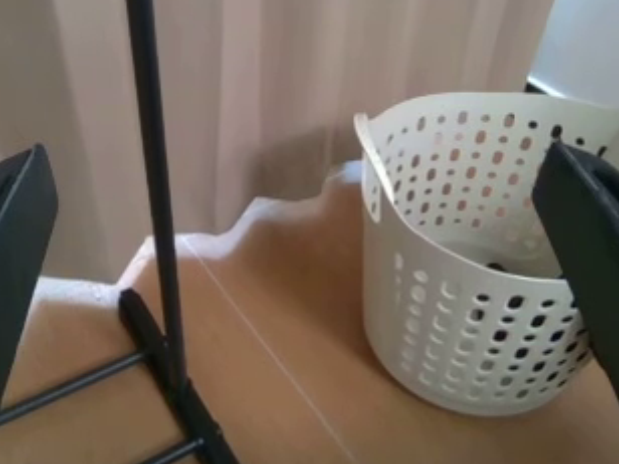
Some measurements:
[INFO] the spot at pixel (258, 330) distance from viewpoint: 104 centimetres
[INFO] the spot at pixel (95, 402) distance from viewpoint: 92 centimetres
[INFO] the spot at pixel (75, 294) distance from viewpoint: 106 centimetres
[INFO] the spot at pixel (201, 232) distance from viewpoint: 112 centimetres
[INFO] the spot at pixel (308, 462) distance from viewpoint: 89 centimetres
